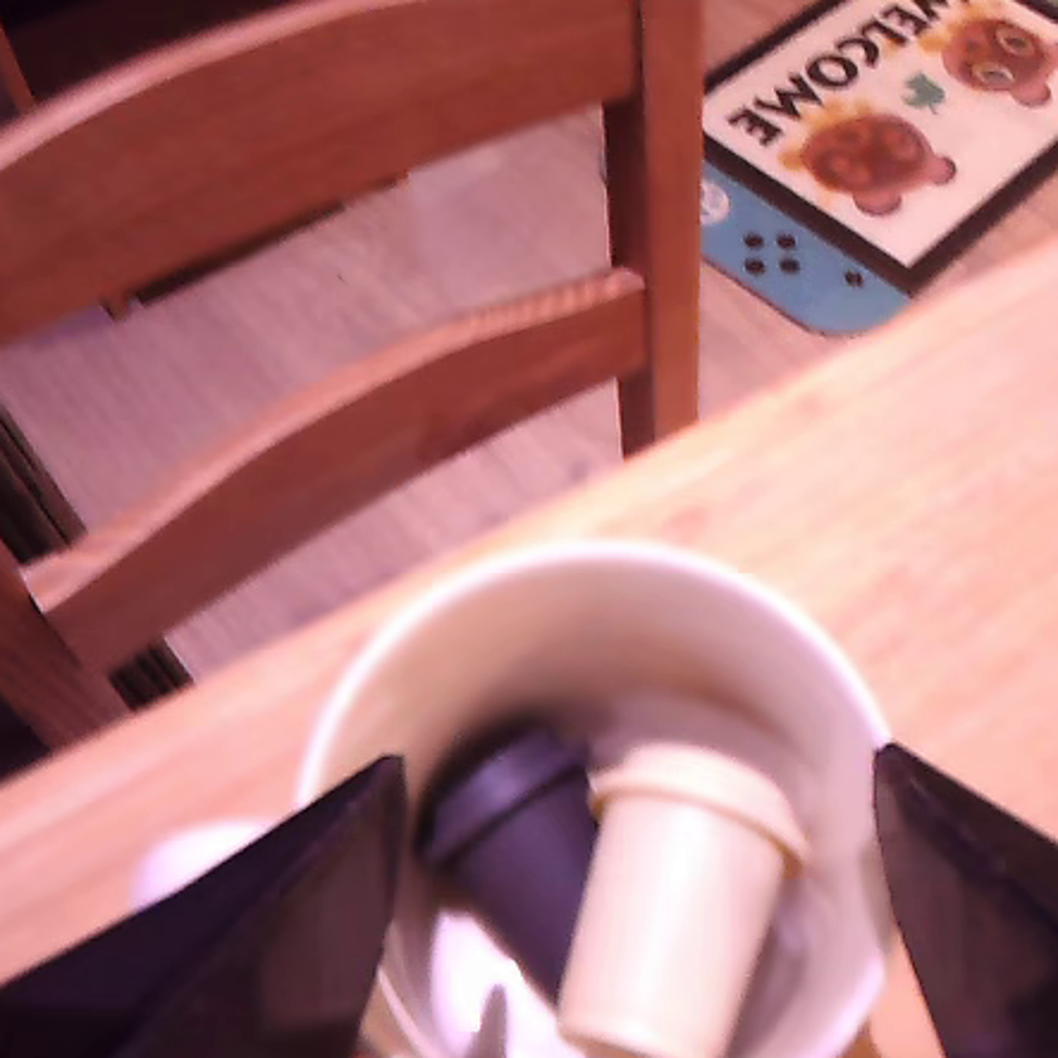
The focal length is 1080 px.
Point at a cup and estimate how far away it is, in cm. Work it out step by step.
Pixel: (698, 844)
Opposite edges: (604, 1053), (726, 758)
Size in the image = sqrt((726 - 604)^2 + (1053 - 758)^2) = 319 px
Physical size ≈ 4.5 cm
Depth = focal length * physical size / size in the image = 1080 * 4.5 / 319 = 15.2 cm
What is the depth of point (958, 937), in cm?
10.0
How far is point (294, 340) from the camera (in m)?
1.21
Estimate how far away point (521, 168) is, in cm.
136.9
